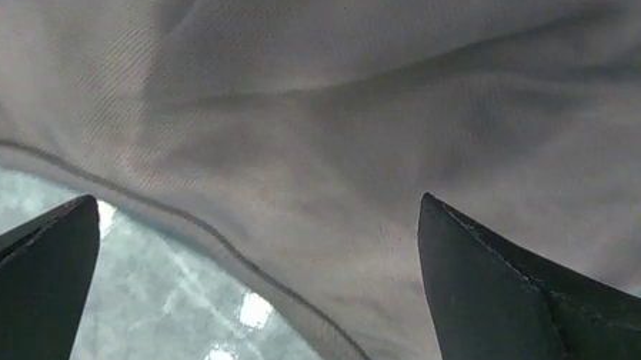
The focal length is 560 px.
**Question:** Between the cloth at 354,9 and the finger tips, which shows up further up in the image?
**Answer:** The cloth at 354,9.

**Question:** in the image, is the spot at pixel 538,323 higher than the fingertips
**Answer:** No.

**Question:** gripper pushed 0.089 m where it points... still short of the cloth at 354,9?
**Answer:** No.

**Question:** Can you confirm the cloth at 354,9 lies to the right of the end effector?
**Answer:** Yes.

